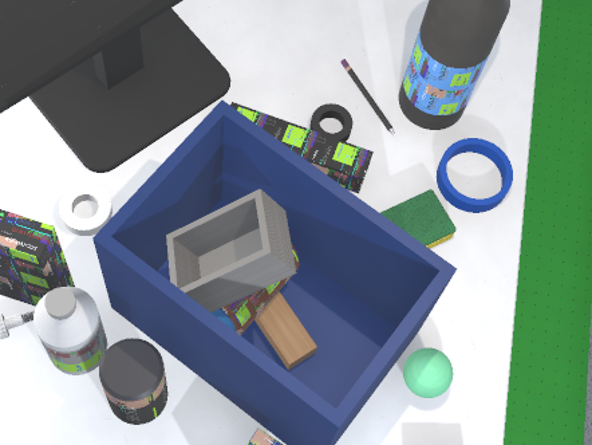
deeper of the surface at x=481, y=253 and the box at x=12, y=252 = surface at x=481, y=253
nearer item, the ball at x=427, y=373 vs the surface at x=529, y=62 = ball at x=427, y=373
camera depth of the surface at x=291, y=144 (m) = 1.30
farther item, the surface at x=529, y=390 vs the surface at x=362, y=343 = surface at x=529, y=390
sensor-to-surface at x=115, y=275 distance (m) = 1.11
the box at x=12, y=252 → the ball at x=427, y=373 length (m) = 0.47
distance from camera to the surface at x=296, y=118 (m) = 1.37
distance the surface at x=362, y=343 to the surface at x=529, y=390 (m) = 0.84
